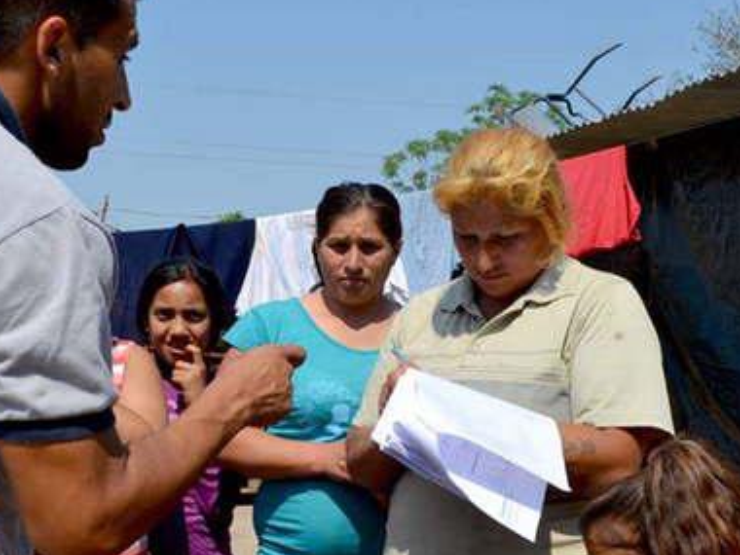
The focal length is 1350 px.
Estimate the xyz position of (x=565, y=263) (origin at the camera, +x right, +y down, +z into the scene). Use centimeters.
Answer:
(40, -3, 279)

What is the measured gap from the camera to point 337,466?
10.3ft

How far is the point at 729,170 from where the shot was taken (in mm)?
7256

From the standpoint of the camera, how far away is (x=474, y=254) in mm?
2755

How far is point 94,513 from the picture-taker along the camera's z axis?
148 cm

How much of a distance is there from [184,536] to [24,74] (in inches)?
74.9

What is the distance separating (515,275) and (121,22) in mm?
1219

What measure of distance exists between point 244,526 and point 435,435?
746 cm

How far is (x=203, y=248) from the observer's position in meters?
10.9

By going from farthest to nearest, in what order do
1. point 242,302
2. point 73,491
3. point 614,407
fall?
point 242,302 → point 614,407 → point 73,491

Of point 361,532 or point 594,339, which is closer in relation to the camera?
point 594,339

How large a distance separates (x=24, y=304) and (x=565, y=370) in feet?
4.69

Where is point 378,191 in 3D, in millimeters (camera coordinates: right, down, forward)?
(23, -222, 3498)

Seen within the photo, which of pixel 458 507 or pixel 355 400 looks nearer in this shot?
pixel 458 507

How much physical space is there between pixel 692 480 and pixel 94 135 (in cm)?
119

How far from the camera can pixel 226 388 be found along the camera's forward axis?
1.81 meters

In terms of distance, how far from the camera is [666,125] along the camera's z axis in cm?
731

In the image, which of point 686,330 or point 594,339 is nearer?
point 594,339

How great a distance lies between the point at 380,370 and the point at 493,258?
36cm

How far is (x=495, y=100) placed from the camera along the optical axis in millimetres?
40881

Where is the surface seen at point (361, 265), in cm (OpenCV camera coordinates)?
(-2, -3, 340)

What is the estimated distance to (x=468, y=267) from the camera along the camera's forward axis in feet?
9.14

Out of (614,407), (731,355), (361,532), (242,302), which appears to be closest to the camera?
(614,407)
